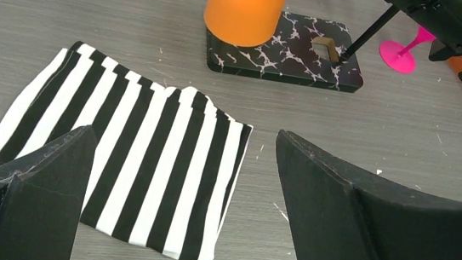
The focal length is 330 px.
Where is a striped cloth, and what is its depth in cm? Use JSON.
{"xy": [169, 153], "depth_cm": 41.7}
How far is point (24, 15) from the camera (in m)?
0.48
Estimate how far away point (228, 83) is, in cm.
50.0
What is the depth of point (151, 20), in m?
0.53
